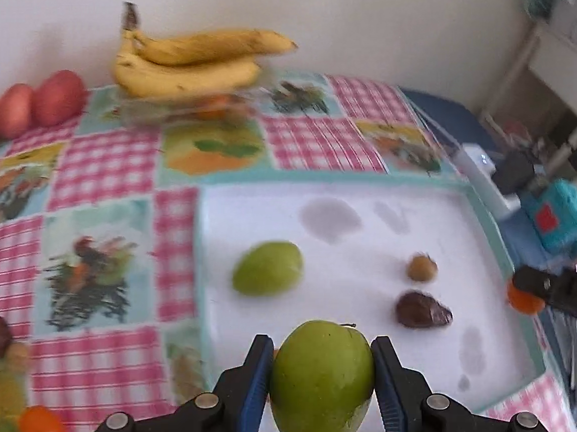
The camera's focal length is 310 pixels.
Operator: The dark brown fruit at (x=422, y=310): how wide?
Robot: around 2.8 centimetres
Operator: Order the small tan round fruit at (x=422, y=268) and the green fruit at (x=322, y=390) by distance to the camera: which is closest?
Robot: the green fruit
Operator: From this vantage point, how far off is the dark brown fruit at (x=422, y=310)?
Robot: around 22.1 centimetres
